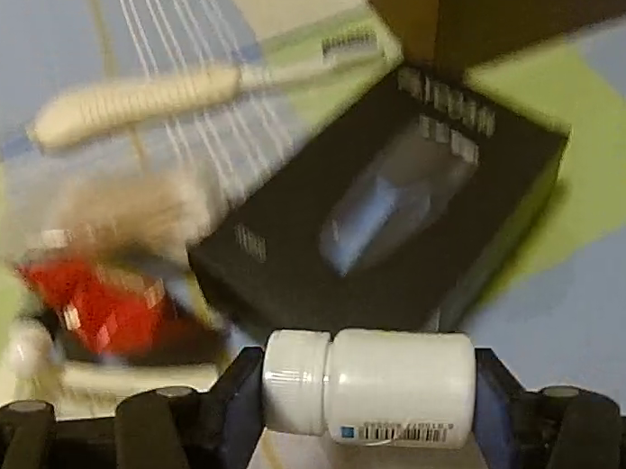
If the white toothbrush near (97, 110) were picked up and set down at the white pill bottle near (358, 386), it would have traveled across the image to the right.
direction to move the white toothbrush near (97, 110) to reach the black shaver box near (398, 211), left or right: right
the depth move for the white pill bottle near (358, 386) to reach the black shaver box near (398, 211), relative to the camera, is farther
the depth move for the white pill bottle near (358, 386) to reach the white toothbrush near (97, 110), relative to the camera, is farther
